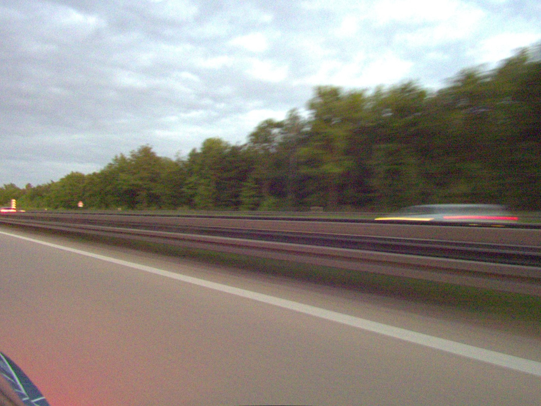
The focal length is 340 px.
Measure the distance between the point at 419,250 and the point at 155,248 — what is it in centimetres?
865

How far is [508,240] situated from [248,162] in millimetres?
64284

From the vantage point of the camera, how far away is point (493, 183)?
32428 millimetres

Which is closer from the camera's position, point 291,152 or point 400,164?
point 400,164

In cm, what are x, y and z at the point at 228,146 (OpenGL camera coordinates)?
(-876, 1144, -7023)

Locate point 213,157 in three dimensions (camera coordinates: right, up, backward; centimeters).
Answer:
(-1118, 873, -6678)

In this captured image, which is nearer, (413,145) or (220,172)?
(413,145)

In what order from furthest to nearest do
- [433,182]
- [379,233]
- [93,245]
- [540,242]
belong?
[433,182]
[93,245]
[379,233]
[540,242]

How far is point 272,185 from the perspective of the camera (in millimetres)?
67274

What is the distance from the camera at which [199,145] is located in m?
73.7

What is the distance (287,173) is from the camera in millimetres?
55429

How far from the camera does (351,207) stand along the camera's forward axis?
50250 mm

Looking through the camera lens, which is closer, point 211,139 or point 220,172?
point 211,139

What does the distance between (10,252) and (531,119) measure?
43481 mm

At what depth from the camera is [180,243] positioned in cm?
857

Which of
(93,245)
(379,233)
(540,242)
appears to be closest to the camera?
(540,242)

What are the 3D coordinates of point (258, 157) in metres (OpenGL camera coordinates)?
(-2.07, 7.76, -59.73)

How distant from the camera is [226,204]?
73.0 metres

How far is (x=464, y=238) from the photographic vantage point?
431 centimetres

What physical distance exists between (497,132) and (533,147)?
342 cm

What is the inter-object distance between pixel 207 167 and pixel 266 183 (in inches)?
577

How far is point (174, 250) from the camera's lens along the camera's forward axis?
11.1 meters

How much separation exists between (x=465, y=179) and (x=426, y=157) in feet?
22.4
